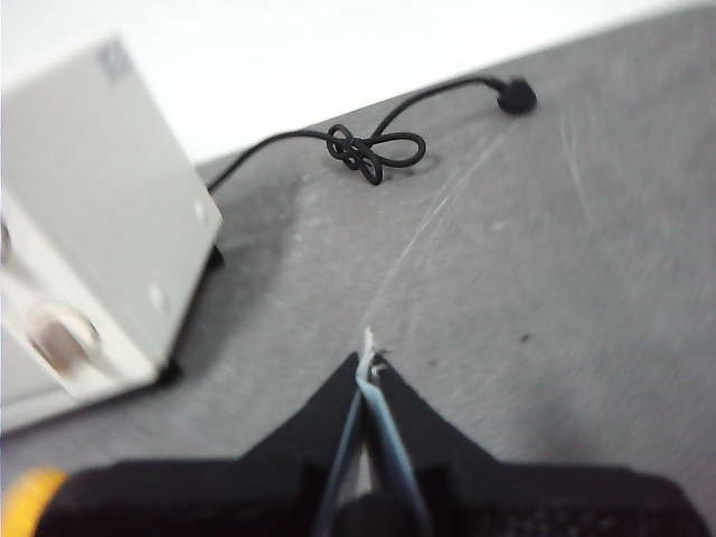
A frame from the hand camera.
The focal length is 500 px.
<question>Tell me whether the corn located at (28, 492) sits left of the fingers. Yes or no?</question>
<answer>Yes</answer>
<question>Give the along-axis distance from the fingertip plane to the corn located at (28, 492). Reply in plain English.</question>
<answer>Depth-wise, along the approach, the corn located at (28, 492) lies in front of the fingers by 11.0 cm.</answer>
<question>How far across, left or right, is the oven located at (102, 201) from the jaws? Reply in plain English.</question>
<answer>Laterally, the oven located at (102, 201) lies away from the gripper tips by 16.6 cm to the left.</answer>
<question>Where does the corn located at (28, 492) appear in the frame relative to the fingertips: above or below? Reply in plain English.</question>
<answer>In the frame, the corn located at (28, 492) is below the fingertips.</answer>
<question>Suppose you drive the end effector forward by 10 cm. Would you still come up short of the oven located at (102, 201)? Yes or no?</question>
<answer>Yes</answer>
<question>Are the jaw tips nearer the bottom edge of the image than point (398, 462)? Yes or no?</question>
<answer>No.</answer>
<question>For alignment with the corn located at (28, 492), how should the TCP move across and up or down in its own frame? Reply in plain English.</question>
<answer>The in-plane displacement from the gripper axis to the corn located at (28, 492) amounts to 19.7 cm to the left and 15.6 cm down.</answer>
